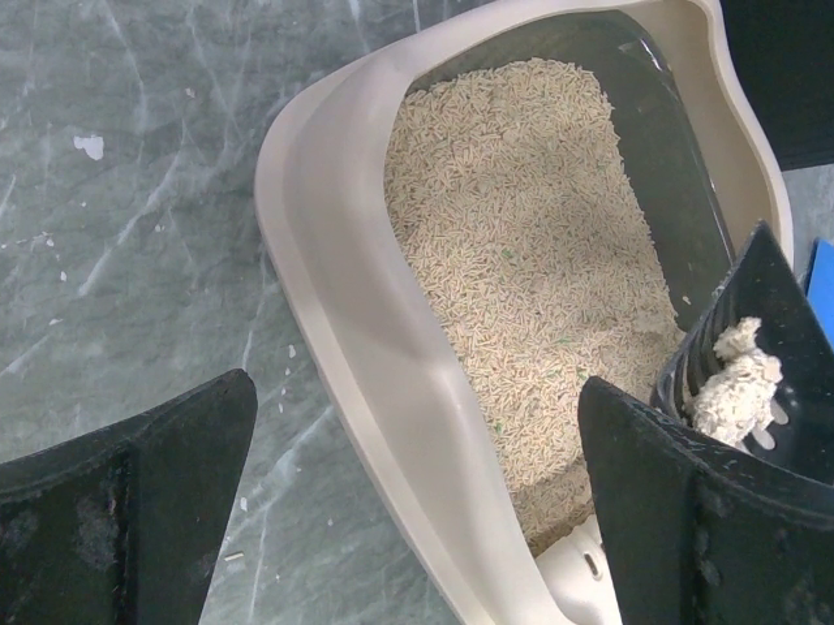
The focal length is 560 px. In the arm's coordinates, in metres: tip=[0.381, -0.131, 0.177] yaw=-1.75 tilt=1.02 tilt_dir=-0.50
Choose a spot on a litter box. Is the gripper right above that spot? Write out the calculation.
Litter box: at (648, 44)
Where the gripper would land: (279, 361)
Error right in the picture ≈ 0.197 m
Error up in the picture ≈ 0.193 m
Picture right, in the arm's axes = (cos(yaw), sin(yaw)) = (cos(-1.75), sin(-1.75)) = (-0.178, -0.984)
Picture up, in the arm's axes = (-sin(yaw), cos(yaw)) = (0.984, -0.178)
Move = error right * picture right + error up * picture up = 0.197 * (-0.178, -0.984) + 0.193 * (0.984, -0.178) = (0.155, -0.228) m
Target = tip + move = (0.381, -0.131) + (0.155, -0.228) = (0.536, -0.359) m
Length of the move = sqrt(0.155^2 + (-0.228)^2) = 0.276 m
Lined up (within 0.02 m)? 0.276 >= 0.02, so no
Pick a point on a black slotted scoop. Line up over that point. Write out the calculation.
Black slotted scoop: at (759, 292)
Where the gripper would land: (279, 361)
Error right in the picture ≈ 0.160 m
Error up in the picture ≈ 0.034 m
Picture right, in the arm's axes = (cos(yaw), sin(yaw)) = (cos(-1.75), sin(-1.75)) = (-0.178, -0.984)
Picture up, in the arm's axes = (-sin(yaw), cos(yaw)) = (0.984, -0.178)
Move = error right * picture right + error up * picture up = 0.160 * (-0.178, -0.984) + 0.034 * (0.984, -0.178) = (0.005, -0.163) m
Target = tip + move = (0.381, -0.131) + (0.005, -0.163) = (0.386, -0.294) m
Length of the move = sqrt(0.005^2 + (-0.163)^2) = 0.163 m
Lined up before the move (within 0.02 m)? 0.163 >= 0.02, so no
